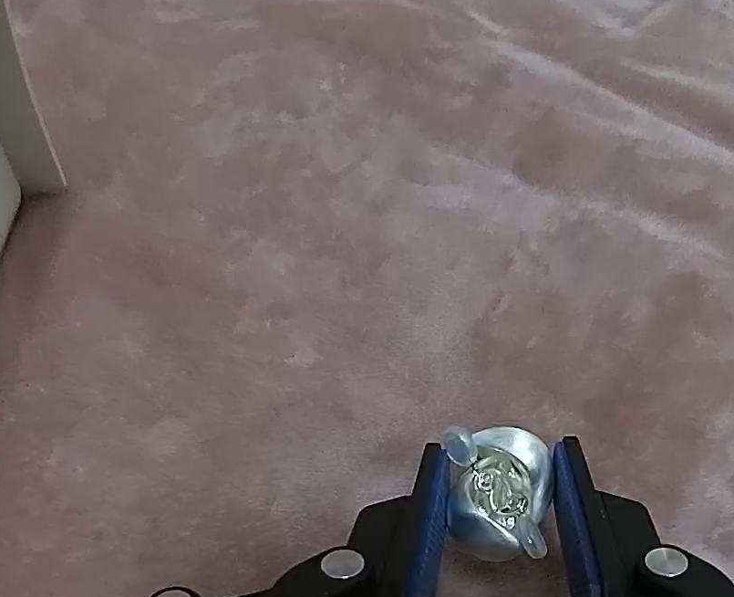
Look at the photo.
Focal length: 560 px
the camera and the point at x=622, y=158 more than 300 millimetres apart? No.
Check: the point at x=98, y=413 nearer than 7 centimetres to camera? No.
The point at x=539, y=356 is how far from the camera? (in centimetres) The camera is 15.1 centimetres from the point at x=539, y=356.
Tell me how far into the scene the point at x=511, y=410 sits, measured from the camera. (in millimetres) It's roughly 142 millimetres from the lens.
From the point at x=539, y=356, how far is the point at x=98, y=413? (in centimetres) Estimated: 12.5 centimetres.
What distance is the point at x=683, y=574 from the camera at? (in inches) Around 2.5 inches.
